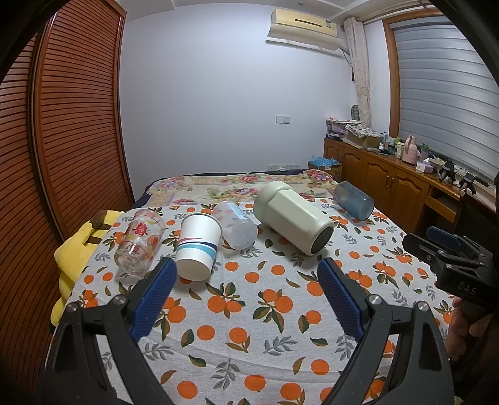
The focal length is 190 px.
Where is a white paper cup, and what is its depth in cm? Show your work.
Pixel: (200, 230)
Opposite edges: (178, 243), (216, 250)
Span in pixels = √((216 - 178)² + (250 - 243)²) = 39 px
Physical span ≈ 5.4 cm
Distance from the camera = focal length · physical span / span in pixels = 190 · 5.4 / 39 = 26.3 cm
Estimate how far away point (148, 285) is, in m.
0.08
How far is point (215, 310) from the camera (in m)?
0.21
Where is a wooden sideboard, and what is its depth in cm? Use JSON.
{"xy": [404, 193], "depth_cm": 110.4}
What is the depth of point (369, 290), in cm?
22.5
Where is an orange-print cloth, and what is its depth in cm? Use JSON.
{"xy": [257, 334], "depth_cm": 18.2}
